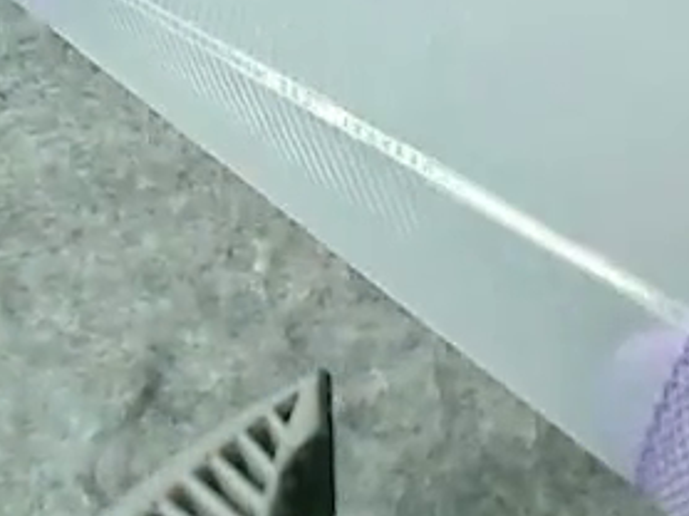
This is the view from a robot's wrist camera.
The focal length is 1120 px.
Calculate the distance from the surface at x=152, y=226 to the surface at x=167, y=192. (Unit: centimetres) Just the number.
0.9
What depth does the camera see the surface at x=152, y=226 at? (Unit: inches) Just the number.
9.5
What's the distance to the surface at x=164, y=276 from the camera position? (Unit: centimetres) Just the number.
23.4
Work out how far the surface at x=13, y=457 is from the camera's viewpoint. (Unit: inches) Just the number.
8.5
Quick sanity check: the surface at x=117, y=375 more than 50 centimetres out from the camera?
no
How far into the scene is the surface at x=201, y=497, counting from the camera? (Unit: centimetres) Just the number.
10.8
